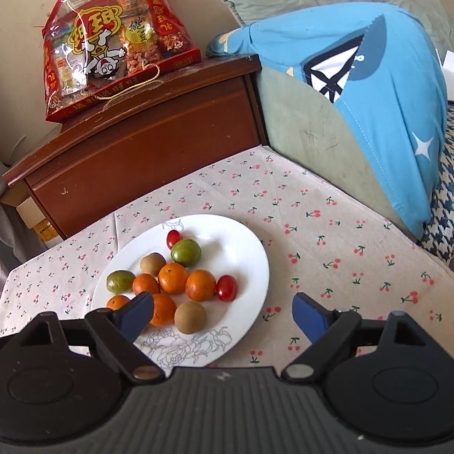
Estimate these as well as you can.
> 4 cm of clearance, enough for the cherry tomato seen at [227, 286]? (Y/N)
Y.
> distance camera the cherry tomato seen at [227, 286]
23.4 cm.
> what's the real distance the cherry tomato seen at [227, 286] to the plate seen at [231, 249]
5.7 cm.
> what depth is the plate at
28.2 cm.
